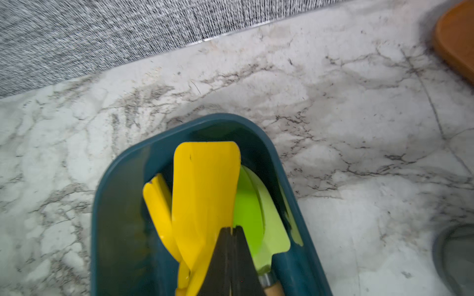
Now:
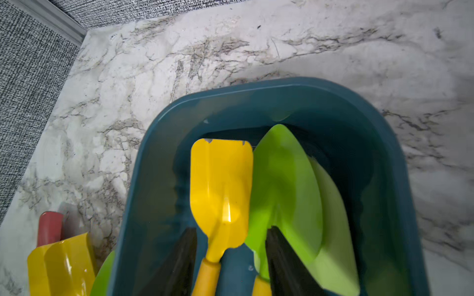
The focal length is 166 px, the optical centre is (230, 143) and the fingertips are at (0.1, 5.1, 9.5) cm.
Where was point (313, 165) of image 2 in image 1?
[247, 172]
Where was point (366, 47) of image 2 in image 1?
[255, 76]
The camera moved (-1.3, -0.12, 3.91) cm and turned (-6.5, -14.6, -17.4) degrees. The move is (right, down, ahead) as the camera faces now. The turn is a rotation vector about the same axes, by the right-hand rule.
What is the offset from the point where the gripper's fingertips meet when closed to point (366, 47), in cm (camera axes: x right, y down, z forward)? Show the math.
Same point in image 1: (255, 76)
Lens distortion: small
Without the rotation = (255, 76) rotated by (6.5, 14.6, 17.4) degrees = (329, 65)
Disparity in x = 329 - 366 = -37 px
Pixels from centre = 329 - 230 = 99 px
Depth = (focal length × move right - pixels from centre × move ahead) / disparity = (166 × (-1.3) - 99 × 3.91) / (-37) = (-215.8 - 387.09) / (-37) = -602.89 / (-37) = 16.3 cm
Right of the camera ≈ 13.4 cm
Down from the camera ≈ -8.9 cm
Offset = (right, down, depth) - fingertips = (13.4, -8.9, 16.3) - (0.1, 5.1, 9.5) = (13.3, -14.0, 6.8) cm
Between the fingers? no
